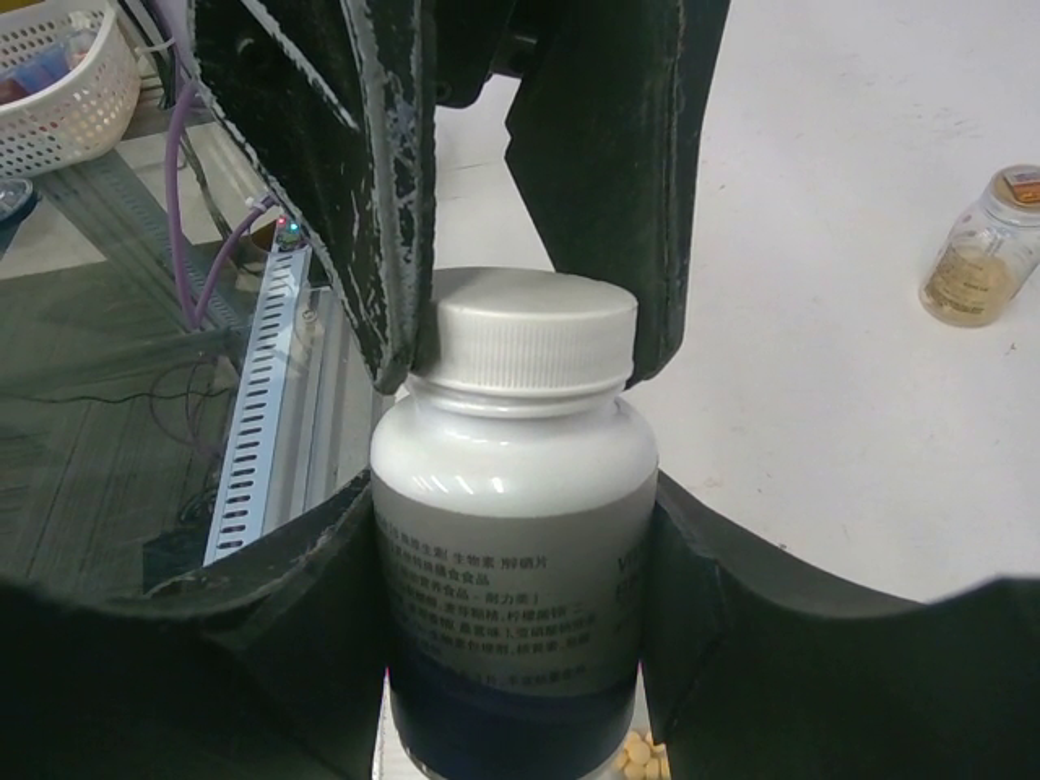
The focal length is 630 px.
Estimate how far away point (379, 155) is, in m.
0.09
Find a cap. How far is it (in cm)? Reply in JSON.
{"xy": [535, 333], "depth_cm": 9.1}
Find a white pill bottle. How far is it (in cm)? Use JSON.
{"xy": [512, 551], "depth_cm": 9.5}
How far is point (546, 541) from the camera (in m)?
0.10
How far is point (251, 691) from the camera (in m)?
0.06
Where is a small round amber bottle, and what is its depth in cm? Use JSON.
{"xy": [987, 251], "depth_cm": 37.5}
